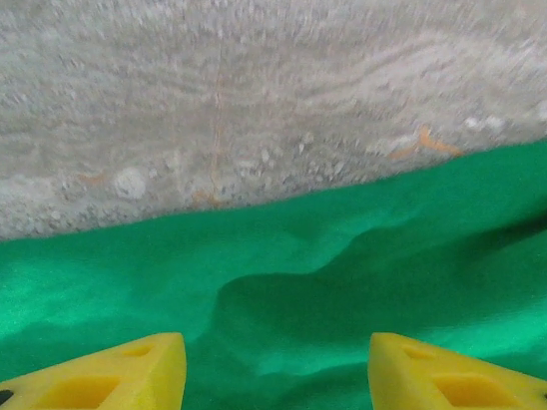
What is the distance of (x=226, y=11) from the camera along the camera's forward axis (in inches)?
4.47

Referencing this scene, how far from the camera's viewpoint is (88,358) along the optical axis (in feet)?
0.249

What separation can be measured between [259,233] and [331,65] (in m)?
0.053

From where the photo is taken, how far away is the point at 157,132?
0.121 metres

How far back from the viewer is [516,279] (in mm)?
105

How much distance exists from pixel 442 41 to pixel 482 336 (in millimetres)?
82

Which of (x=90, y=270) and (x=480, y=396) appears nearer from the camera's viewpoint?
(x=480, y=396)

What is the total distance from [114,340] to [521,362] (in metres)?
0.123

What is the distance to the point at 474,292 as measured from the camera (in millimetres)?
107

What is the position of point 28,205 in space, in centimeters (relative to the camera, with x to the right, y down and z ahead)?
(-8.3, 0.0, 13.1)

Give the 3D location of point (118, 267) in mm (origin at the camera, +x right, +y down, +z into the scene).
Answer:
(-47, 19, 118)

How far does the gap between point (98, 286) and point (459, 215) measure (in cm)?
10.9

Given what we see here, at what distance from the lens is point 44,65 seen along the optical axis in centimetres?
12.3

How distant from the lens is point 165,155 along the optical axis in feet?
0.400

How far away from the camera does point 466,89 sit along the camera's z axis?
0.355 feet

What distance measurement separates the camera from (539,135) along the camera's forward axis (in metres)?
0.108

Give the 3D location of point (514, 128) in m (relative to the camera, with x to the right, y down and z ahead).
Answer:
(0.067, -0.021, 0.108)

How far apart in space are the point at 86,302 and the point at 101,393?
5.9 cm

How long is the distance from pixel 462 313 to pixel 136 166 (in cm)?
10.6

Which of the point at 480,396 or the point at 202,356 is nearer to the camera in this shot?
the point at 480,396
